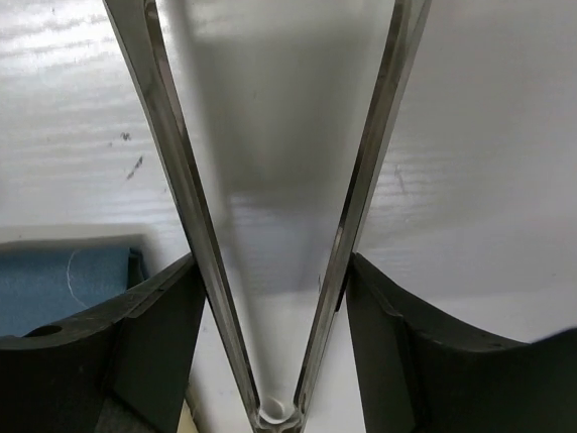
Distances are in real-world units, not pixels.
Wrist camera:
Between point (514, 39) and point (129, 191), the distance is thirteen centimetres.
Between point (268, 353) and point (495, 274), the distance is eleven centimetres.
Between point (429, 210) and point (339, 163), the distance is four centimetres.
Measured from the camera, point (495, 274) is sixteen centimetres away.
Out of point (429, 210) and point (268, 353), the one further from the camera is point (268, 353).
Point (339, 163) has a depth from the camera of thirteen centimetres.
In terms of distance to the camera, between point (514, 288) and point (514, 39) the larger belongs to point (514, 288).
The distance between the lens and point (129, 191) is fourteen centimetres.
